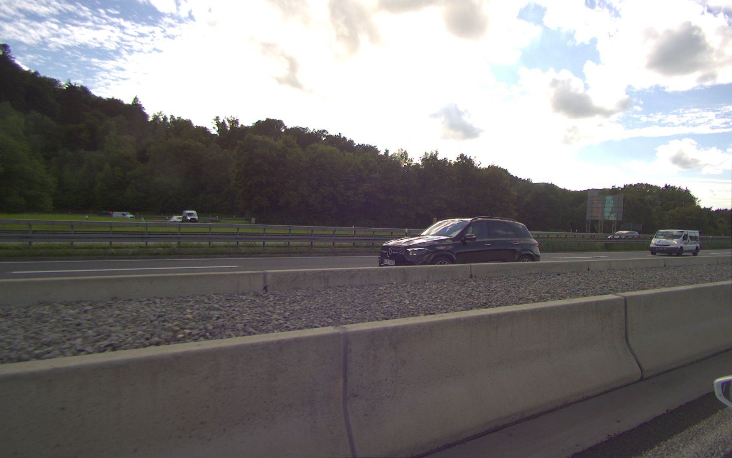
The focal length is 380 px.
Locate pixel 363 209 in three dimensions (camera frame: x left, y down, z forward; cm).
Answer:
(82, -338, 6022)

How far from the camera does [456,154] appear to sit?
61.7 m

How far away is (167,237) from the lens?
1715 cm

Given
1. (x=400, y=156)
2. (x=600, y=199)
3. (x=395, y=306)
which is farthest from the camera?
(x=600, y=199)

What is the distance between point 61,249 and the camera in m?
14.9

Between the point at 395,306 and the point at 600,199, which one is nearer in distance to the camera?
the point at 395,306

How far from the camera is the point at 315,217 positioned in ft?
179

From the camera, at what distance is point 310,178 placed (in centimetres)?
5211

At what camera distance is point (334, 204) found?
56029 millimetres

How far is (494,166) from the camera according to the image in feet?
202

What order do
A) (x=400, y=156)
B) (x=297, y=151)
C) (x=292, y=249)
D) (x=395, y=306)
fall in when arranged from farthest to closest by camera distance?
(x=400, y=156)
(x=297, y=151)
(x=292, y=249)
(x=395, y=306)

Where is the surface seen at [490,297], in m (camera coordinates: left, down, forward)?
(-1.48, 0.77, 4.56)

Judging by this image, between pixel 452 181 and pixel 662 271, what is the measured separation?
163ft

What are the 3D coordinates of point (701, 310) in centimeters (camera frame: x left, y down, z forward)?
(-473, 107, 533)

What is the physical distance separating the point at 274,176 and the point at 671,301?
1995 inches

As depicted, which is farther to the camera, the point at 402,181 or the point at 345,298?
the point at 402,181

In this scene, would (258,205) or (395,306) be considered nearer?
(395,306)

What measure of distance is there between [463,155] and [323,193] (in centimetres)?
2294

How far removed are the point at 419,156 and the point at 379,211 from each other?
37.3 feet

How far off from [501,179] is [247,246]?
49.8 metres

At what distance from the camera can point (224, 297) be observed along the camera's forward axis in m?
3.99

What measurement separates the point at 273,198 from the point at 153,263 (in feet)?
140

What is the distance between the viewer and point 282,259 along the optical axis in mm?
15614
